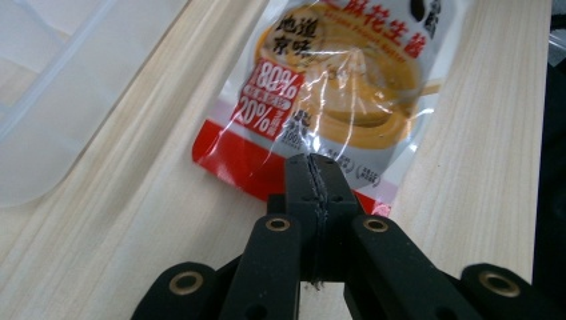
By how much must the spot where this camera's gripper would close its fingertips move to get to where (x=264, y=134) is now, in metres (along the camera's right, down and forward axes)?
(-0.017, -0.019, 0.010)

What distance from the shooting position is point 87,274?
0.119 metres

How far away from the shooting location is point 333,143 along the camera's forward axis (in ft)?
0.421

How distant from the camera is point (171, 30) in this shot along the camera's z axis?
0.523 feet

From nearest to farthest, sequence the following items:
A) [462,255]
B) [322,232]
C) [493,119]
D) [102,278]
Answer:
1. [322,232]
2. [102,278]
3. [462,255]
4. [493,119]

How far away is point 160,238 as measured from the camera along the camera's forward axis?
0.127m

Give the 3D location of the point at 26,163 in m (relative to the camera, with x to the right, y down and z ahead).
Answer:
(-0.087, 0.001, 0.097)

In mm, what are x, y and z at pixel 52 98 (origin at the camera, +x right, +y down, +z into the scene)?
(-75, -20, 93)

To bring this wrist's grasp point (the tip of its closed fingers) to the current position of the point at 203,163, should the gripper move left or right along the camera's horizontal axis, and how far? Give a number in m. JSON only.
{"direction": "left", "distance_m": 0.044}

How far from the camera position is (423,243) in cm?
14.3

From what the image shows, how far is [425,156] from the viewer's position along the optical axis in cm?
15.7

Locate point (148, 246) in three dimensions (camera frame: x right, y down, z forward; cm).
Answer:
(-5.8, 3.7, 12.5)

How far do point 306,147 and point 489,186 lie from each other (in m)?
0.109

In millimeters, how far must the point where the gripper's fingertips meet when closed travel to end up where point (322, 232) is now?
39

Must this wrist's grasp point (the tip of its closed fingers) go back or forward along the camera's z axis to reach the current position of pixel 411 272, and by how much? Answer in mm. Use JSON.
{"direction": "back", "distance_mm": 59}

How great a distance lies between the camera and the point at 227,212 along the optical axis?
13.4 centimetres

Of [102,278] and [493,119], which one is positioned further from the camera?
[493,119]

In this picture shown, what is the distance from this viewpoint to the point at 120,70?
0.126m

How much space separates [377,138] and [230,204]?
0.242ft

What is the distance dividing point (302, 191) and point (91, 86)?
9.3cm

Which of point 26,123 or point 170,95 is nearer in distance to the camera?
point 26,123

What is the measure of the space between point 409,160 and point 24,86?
7.30 inches

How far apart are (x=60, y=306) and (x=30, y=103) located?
81 millimetres

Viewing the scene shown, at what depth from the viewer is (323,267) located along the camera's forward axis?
7.7 centimetres

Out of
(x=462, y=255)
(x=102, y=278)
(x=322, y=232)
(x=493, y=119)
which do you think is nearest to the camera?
(x=322, y=232)

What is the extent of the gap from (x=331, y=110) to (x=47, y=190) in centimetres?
12.4

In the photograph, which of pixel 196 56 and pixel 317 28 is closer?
pixel 317 28
